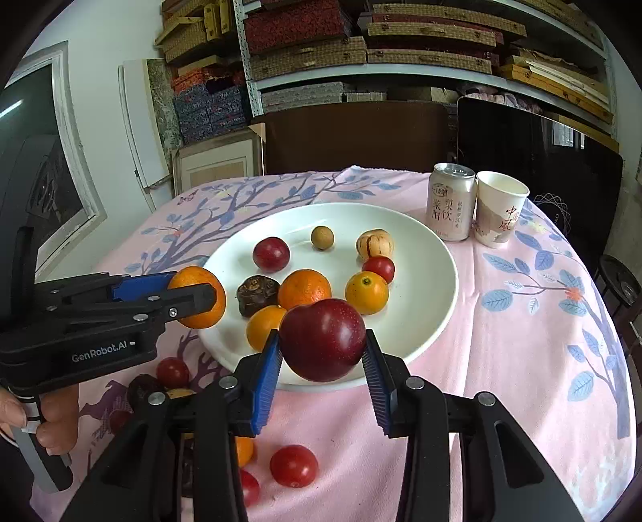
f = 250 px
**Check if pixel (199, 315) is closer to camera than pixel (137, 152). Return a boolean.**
True

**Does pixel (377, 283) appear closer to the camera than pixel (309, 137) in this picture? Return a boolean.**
True

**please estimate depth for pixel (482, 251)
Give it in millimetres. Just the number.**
259

